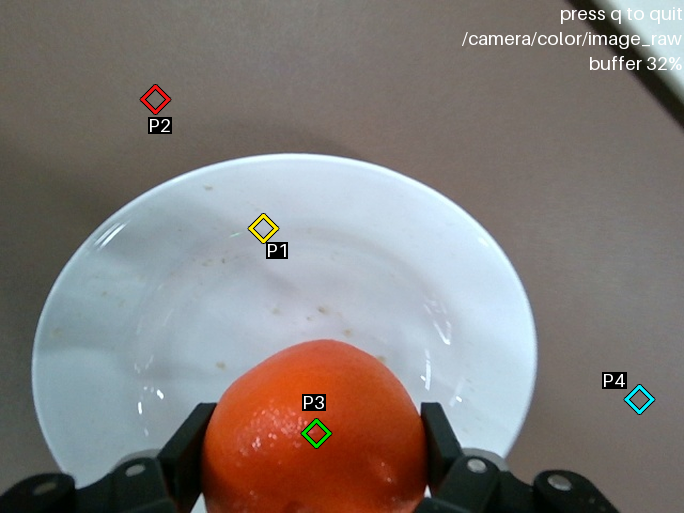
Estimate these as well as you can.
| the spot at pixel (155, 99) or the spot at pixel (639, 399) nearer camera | The spot at pixel (155, 99) |
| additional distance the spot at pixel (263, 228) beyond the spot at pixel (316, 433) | 0.06 m |
